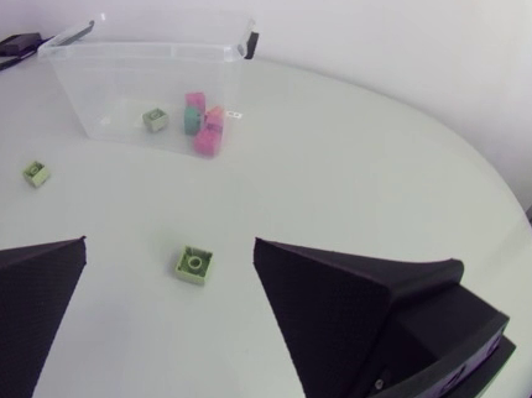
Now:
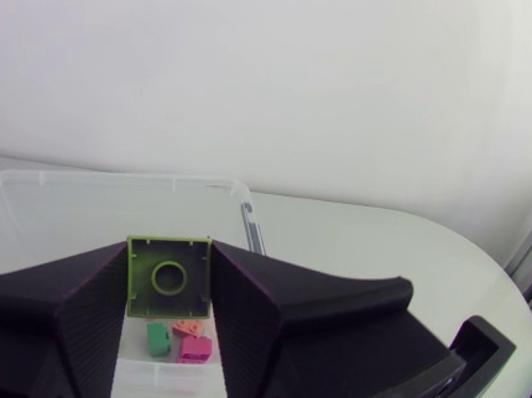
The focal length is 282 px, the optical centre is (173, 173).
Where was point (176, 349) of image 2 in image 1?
[204, 130]
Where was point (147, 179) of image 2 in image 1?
[197, 11]
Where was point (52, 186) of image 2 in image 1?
[138, 16]
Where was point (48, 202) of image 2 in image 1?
[134, 27]
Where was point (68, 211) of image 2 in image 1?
[146, 33]
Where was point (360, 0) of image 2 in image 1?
out of view
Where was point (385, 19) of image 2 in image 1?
out of view
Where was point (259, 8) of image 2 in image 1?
out of view
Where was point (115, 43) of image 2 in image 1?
out of view
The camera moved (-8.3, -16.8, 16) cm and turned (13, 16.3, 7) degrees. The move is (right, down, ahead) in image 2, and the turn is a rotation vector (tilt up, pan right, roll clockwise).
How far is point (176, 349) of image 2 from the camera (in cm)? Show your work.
Same point in image 1: (204, 130)
Lens distortion: too large to triangulate
Depth: about 28.1 cm
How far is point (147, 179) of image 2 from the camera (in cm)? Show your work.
Same point in image 1: (197, 11)
Lens distortion: too large to triangulate
Depth: about 27.9 cm
